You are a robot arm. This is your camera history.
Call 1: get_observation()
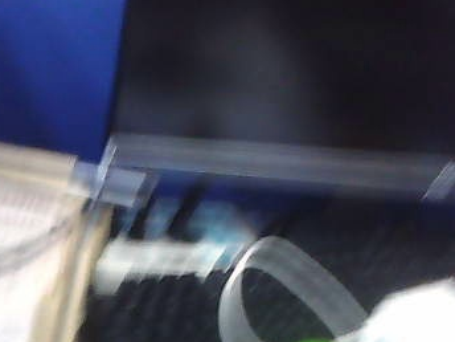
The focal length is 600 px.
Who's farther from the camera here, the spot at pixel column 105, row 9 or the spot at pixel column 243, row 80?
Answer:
the spot at pixel column 105, row 9
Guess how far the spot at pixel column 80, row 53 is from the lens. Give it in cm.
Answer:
56 cm
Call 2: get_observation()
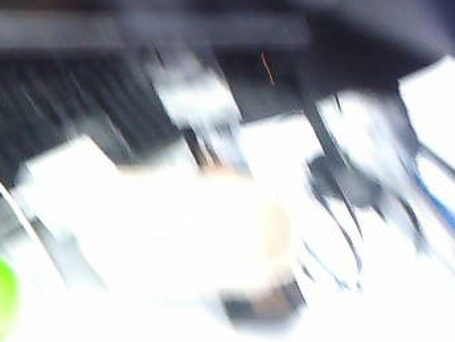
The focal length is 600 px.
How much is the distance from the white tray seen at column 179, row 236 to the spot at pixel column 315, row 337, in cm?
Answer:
17 cm
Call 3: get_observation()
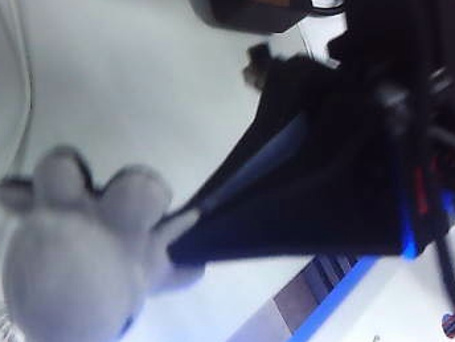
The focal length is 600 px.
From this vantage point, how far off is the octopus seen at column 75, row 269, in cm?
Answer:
19 cm
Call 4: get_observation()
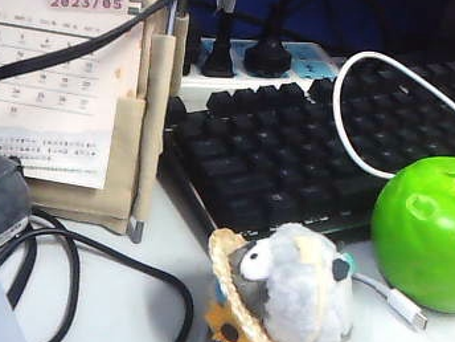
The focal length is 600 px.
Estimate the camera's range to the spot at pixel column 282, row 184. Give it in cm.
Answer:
37 cm
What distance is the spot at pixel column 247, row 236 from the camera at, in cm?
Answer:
34 cm
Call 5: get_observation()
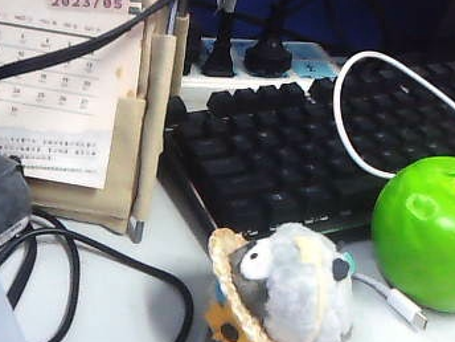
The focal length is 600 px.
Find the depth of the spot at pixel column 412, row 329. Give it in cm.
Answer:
33 cm
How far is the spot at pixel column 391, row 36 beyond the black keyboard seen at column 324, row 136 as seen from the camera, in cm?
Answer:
20 cm
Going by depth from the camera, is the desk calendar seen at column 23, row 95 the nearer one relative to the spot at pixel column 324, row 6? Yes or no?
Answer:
yes
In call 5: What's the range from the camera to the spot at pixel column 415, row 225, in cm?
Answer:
32 cm
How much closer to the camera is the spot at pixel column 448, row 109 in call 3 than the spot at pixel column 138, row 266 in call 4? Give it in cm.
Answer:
13 cm
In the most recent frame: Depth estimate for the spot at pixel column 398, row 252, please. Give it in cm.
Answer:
33 cm
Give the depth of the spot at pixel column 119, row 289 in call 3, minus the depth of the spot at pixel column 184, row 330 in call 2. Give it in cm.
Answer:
-33 cm
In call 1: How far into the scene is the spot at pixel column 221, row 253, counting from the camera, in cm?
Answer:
57 cm
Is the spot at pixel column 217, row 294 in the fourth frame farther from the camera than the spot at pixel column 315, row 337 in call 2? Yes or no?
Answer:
no
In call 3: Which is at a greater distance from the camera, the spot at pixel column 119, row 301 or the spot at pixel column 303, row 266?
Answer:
the spot at pixel column 303, row 266
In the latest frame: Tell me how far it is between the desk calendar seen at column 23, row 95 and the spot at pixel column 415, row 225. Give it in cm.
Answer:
22 cm
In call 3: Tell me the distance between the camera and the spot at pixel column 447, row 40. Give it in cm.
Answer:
19 cm
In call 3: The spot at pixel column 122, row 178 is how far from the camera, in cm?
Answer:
20 cm
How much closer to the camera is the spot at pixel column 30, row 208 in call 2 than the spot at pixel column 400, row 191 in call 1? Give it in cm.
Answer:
8 cm
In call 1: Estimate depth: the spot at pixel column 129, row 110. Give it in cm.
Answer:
45 cm
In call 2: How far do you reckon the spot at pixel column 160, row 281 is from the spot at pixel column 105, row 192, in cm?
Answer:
9 cm
